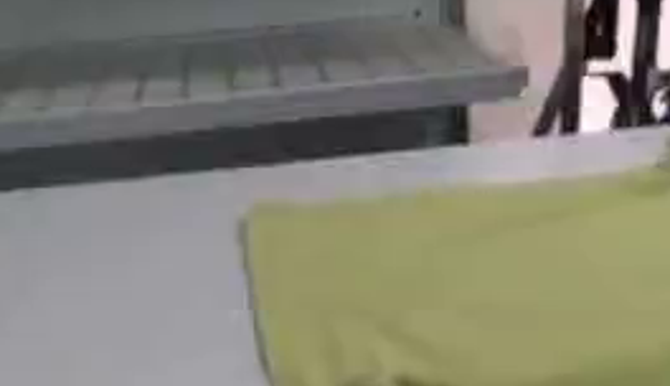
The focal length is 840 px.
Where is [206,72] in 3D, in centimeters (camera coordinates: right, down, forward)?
(-17.0, -15.9, 112.0)

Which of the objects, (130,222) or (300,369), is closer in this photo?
(300,369)

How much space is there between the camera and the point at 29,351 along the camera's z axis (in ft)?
1.187

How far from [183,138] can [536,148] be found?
2.635ft

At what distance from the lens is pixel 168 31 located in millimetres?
1312

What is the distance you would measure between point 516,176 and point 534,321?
182 mm

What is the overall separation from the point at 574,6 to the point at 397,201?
0.532 meters

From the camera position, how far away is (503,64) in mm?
1061

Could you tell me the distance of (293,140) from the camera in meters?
1.342

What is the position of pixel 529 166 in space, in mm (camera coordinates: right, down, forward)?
(125, -17, 541)

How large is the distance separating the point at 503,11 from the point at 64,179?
755 mm

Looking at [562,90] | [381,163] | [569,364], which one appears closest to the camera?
[569,364]

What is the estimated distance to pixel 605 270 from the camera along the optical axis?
40.2cm

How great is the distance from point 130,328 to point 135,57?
35.13 inches

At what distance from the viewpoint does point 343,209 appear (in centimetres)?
48.9

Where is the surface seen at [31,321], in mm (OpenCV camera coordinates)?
(-140, 60, 386)

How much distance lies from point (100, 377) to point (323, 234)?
156 millimetres

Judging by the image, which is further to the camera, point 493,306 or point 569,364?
point 493,306

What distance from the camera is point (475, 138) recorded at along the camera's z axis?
56.98 inches

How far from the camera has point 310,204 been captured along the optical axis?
495 millimetres

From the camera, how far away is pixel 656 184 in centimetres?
49.7

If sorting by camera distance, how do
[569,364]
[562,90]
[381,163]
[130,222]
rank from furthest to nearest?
[562,90] → [381,163] → [130,222] → [569,364]

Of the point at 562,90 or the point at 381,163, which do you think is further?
the point at 562,90
